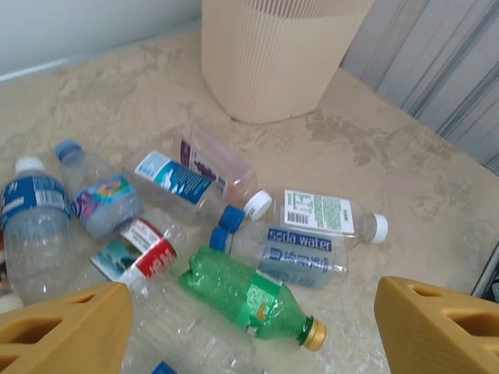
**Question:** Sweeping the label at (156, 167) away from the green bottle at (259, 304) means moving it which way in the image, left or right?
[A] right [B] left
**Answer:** [B]

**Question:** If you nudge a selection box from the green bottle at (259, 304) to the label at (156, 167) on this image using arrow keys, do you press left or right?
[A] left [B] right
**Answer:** [A]

